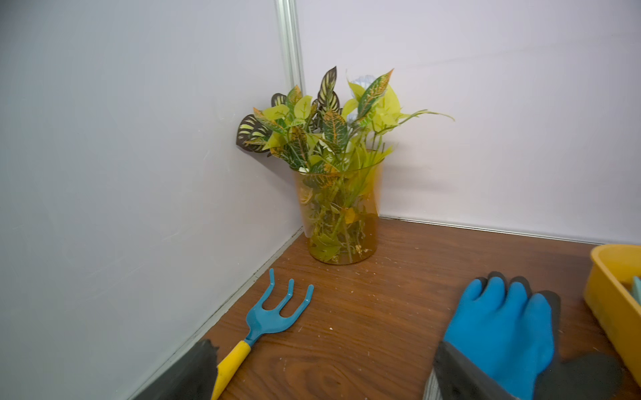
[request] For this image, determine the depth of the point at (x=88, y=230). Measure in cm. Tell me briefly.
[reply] That's 23.9 centimeters.
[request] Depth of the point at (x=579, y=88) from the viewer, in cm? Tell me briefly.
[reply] I'd estimate 36.5 centimeters.
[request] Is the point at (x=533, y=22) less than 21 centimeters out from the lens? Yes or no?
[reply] No.
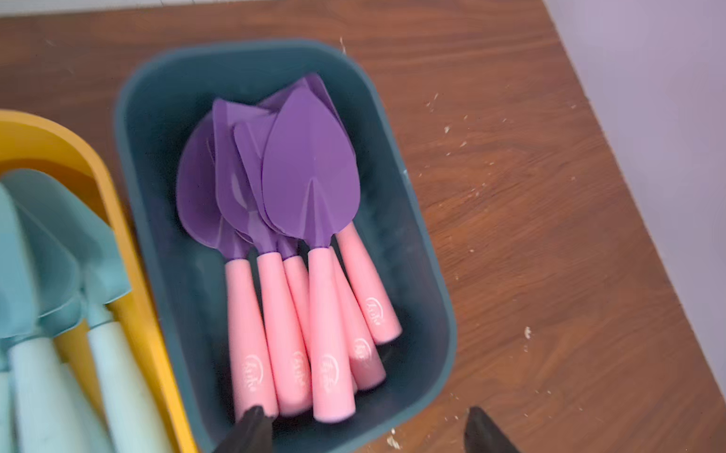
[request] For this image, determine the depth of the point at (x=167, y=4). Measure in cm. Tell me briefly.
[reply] That's 28.5 centimeters.
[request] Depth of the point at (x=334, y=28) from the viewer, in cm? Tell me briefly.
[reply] I'd estimate 32.0 centimeters.
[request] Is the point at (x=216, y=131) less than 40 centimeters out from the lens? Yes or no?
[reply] Yes.
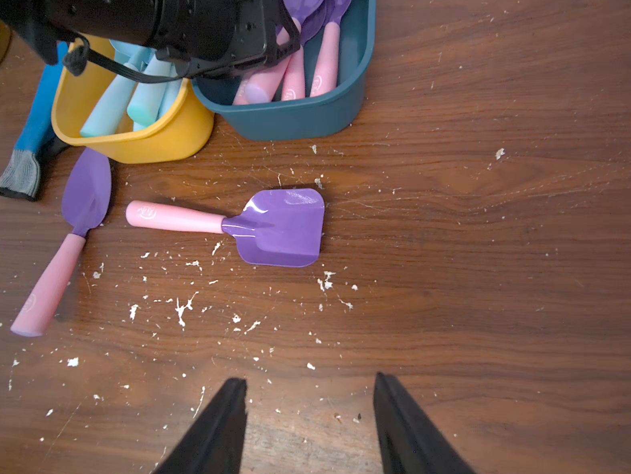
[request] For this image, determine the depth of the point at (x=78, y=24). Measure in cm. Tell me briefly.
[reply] That's 13.8 centimeters.
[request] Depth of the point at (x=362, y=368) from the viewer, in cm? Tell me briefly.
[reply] I'd estimate 22.7 centimeters.
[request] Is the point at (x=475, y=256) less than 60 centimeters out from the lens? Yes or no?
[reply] Yes.
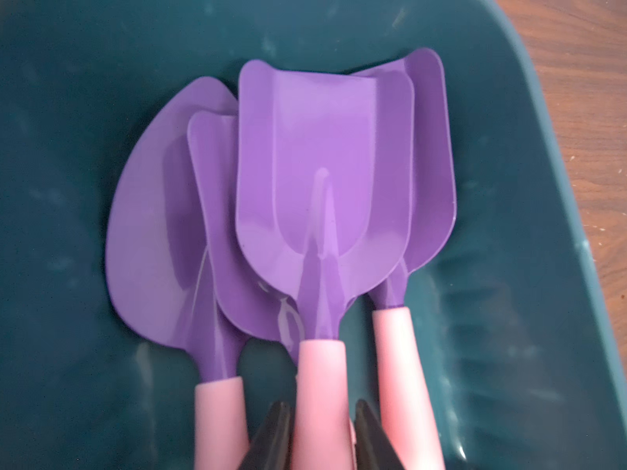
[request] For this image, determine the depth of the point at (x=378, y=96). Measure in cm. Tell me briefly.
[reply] That's 11.0 centimeters.
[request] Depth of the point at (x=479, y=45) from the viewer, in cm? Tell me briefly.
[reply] I'd estimate 10.7 centimeters.
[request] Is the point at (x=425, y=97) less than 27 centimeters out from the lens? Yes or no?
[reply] Yes.
